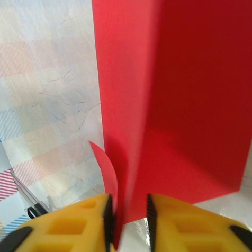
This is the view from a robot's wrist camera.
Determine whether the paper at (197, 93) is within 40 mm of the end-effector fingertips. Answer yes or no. no
